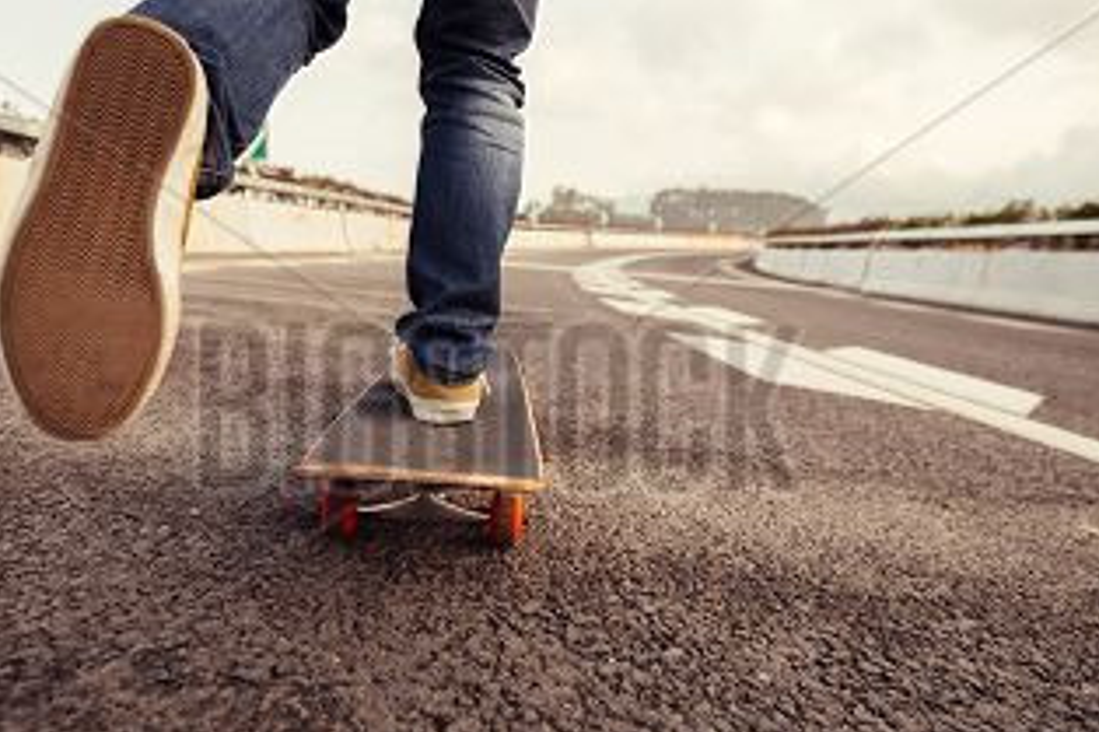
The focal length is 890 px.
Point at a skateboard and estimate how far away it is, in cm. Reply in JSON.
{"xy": [432, 460], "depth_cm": 69.0}
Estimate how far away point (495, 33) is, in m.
0.769
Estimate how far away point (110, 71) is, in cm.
57.4
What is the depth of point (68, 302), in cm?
59.0
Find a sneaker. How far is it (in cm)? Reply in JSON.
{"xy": [103, 232], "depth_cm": 58.7}
